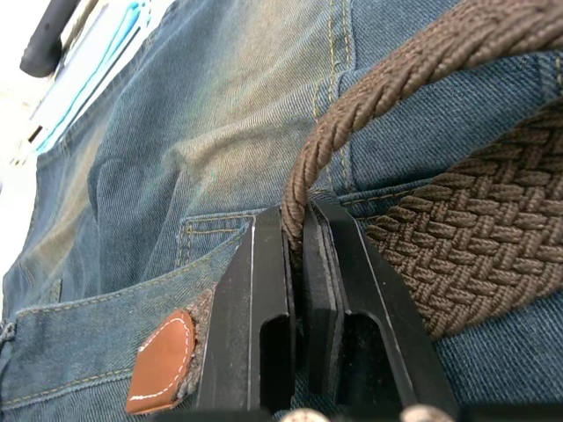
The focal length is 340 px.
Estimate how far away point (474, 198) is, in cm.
7.4
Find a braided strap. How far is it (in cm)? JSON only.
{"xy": [473, 243], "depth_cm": 7.1}
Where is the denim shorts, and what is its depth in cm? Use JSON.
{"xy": [153, 185], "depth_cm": 17.7}
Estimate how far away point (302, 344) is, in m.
0.070
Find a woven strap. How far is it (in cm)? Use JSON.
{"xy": [481, 31], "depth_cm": 5.7}
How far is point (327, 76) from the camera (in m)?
0.121
